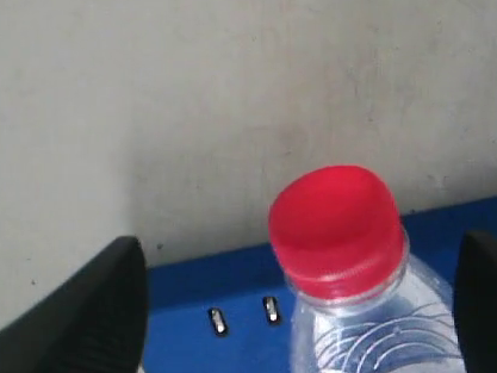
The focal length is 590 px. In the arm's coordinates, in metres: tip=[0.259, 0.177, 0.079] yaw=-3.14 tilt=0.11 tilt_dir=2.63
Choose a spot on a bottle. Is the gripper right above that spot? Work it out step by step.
Bottle: pixel (376, 359)
Where the gripper would land: (276, 110)
Offset right in the image ≈ 0.023 m
Offset up in the image ≈ -0.042 m
Image right, in the arm's axes = (cos(yaw), sin(yaw)) = (cos(-3.14), sin(-3.14)) = (-1.000, -0.002)
Image up, in the arm's axes = (-sin(yaw), cos(yaw)) = (0.002, -1.000)
Move = offset right × image right + offset up × image up = 0.023 × (-1.000, -0.002) + (-0.042) × (0.002, -1.000) = (-0.023, 0.042) m
New position = tip + move = (0.259, 0.177) + (-0.023, 0.042) = (0.236, 0.219) m
Distance to move = √((-0.023)² + 0.042²) = 0.048 m
Lined up (within 0.02 m)? 0.048 ≥ 0.02, so no
